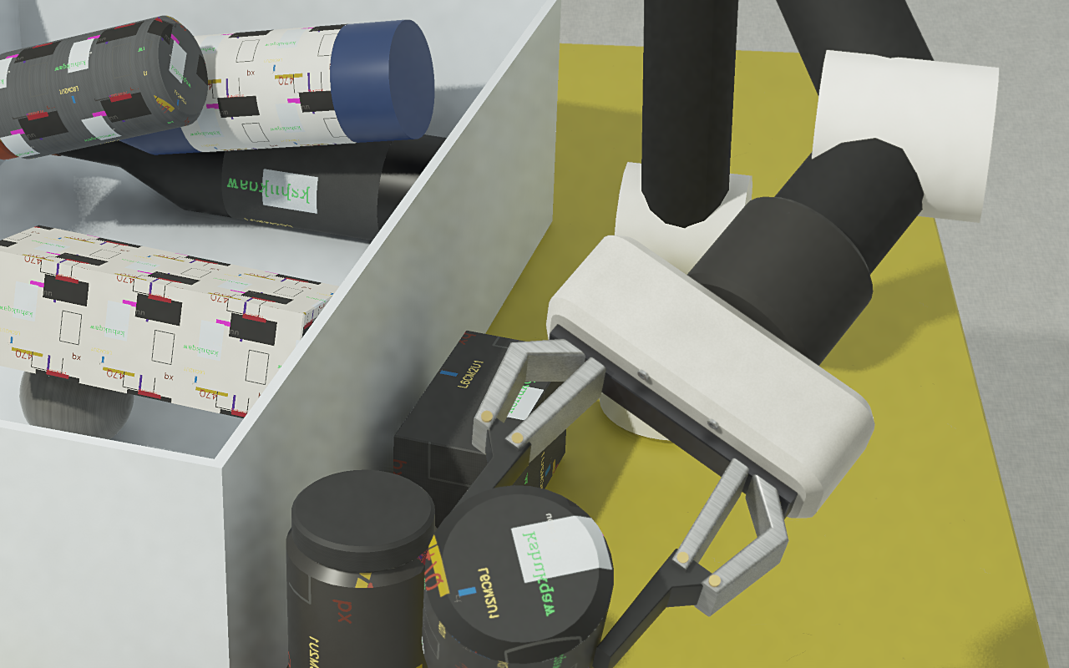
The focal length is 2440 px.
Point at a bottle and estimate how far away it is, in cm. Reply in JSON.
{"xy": [308, 89], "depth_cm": 153.2}
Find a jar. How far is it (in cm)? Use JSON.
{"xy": [357, 571], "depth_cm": 112.4}
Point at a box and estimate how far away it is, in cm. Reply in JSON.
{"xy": [149, 319], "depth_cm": 131.0}
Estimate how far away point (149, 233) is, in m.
1.657
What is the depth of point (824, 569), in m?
1.353
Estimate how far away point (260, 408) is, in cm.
115.6
